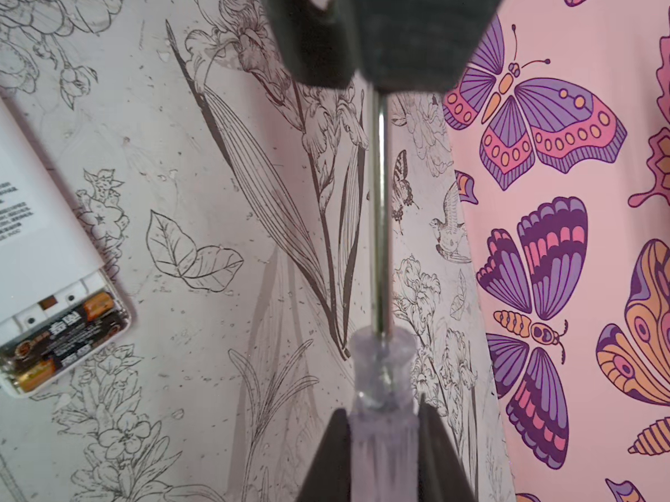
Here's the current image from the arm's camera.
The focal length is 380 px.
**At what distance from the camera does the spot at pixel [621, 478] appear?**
498 mm.

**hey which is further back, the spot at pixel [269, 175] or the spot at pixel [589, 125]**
The spot at pixel [589, 125].

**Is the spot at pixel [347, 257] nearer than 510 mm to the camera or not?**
Yes.

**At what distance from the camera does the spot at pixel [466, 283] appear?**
516 mm.

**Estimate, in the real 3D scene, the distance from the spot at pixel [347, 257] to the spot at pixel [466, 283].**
240 mm.

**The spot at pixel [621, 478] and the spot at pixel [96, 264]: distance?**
652 mm.

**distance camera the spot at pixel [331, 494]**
68 mm.

